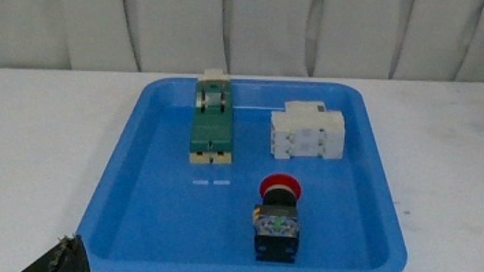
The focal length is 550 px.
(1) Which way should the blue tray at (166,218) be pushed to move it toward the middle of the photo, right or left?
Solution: right
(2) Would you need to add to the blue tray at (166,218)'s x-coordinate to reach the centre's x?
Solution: yes
